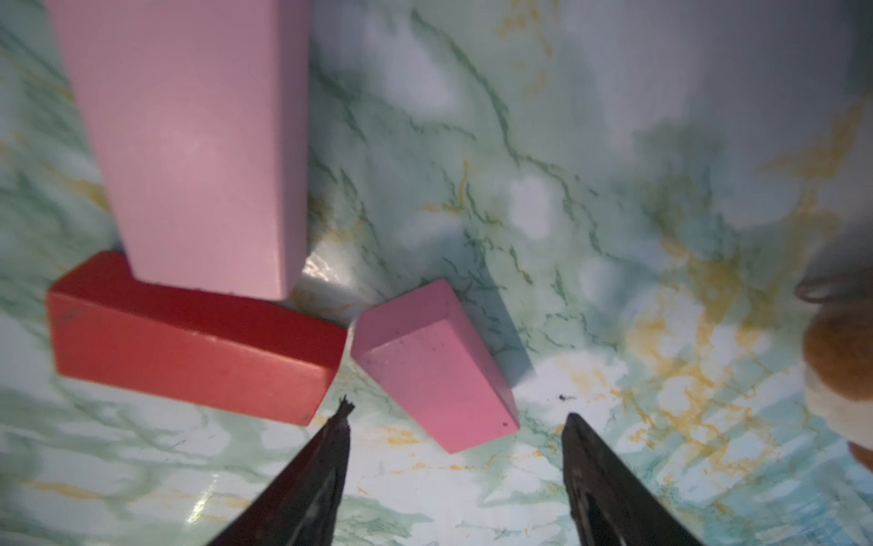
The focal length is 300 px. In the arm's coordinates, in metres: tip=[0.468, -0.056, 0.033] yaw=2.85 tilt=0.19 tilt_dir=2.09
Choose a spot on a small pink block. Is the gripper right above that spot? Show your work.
Small pink block: pixel (434, 363)
Going straight down, the gripper lands at: (450, 421)
Error right in the image: about -0.004 m
Error up in the image: about 0.027 m
Image right, in the arm's axes = (cos(yaw), sin(yaw)) = (cos(2.85), sin(2.85)) = (-0.958, 0.287)
Image up, in the arm's axes = (-sin(yaw), cos(yaw)) = (-0.287, -0.958)
Move = error right * image right + error up * image up = -0.004 * (-0.958, 0.287) + 0.027 * (-0.287, -0.958) = (-0.004, -0.027) m
Target = tip + move = (0.468, -0.056) + (-0.004, -0.027) = (0.464, -0.083) m
Length of the move = sqrt((-0.004)^2 + (-0.027)^2) = 0.027 m
Lined up (within 0.02 m)? 0.027 >= 0.02, so no
